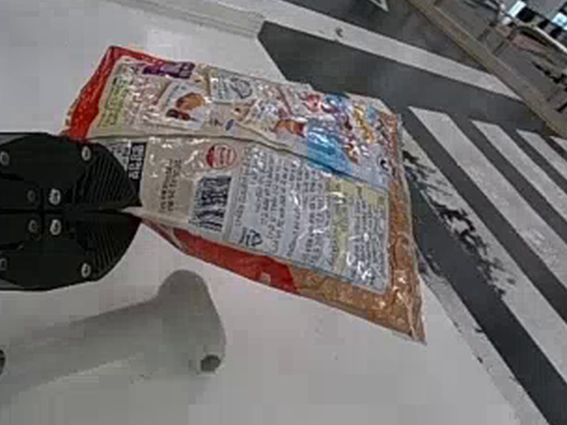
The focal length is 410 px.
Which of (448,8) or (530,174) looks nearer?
(530,174)

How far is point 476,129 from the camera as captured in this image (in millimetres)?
3812

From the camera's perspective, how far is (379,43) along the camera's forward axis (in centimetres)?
424.0

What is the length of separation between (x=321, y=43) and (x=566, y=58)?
7.621m

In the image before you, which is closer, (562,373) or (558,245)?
(562,373)

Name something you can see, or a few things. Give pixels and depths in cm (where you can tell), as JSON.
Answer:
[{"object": "bag", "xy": [262, 191]}, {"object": "white handheld scanner", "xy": [131, 330], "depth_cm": 31.2}]

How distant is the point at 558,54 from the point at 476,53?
365.4 cm

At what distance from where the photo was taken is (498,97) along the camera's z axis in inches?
202.94

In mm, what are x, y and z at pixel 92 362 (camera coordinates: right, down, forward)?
(-137, 108, 282)

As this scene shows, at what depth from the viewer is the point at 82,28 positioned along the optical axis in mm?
550

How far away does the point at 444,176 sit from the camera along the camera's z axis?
2.755 metres

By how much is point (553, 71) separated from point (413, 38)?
5.192 meters

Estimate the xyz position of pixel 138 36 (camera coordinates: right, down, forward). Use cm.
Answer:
(-22.3, -27.2, 60.8)

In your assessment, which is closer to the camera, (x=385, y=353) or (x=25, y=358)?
(x=25, y=358)

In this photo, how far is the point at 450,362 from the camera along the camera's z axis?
1.521ft

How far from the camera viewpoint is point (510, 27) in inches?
261.10

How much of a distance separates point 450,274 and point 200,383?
1911 millimetres

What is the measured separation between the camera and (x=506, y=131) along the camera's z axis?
4274mm
